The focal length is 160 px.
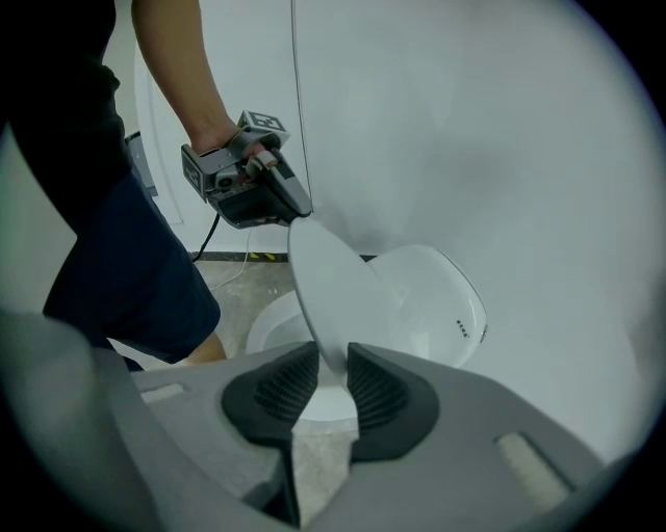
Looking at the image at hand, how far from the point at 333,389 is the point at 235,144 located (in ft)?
1.56

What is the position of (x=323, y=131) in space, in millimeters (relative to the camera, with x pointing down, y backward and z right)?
(-614, -587, -49)

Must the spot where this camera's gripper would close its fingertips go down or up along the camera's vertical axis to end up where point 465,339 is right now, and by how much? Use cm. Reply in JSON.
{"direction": "down", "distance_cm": 12.1}

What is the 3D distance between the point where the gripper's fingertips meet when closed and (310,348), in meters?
0.01

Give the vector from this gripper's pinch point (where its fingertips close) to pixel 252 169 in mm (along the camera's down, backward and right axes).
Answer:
(-184, -73, -103)

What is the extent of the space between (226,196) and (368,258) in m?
1.12

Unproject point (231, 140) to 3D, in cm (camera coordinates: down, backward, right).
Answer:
(-15.8, -14.6, -12.9)

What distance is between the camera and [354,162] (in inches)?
27.88

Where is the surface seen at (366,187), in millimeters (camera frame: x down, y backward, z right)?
(-438, -813, 184)

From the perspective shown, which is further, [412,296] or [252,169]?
[412,296]

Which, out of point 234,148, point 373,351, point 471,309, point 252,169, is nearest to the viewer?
point 373,351

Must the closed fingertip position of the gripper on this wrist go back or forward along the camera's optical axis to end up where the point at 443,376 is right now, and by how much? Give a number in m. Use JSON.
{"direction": "back", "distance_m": 0.053}

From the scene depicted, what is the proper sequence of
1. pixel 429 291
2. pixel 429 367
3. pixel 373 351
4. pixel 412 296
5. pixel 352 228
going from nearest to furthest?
1. pixel 429 367
2. pixel 373 351
3. pixel 429 291
4. pixel 412 296
5. pixel 352 228

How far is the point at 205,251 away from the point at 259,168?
1158mm

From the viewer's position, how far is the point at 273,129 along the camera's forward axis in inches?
6.64

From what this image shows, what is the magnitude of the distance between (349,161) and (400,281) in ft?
2.06

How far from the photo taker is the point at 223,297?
2.850ft

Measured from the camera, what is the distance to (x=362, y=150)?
0.66 m

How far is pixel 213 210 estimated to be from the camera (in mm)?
787

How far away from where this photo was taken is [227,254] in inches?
39.66

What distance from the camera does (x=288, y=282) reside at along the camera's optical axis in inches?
40.47

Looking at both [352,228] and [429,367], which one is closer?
[429,367]

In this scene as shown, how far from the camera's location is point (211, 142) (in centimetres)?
13.6

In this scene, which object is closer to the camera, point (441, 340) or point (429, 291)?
point (441, 340)

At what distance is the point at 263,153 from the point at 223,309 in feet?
3.16

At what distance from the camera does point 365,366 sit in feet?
0.28

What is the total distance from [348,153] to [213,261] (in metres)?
1.17
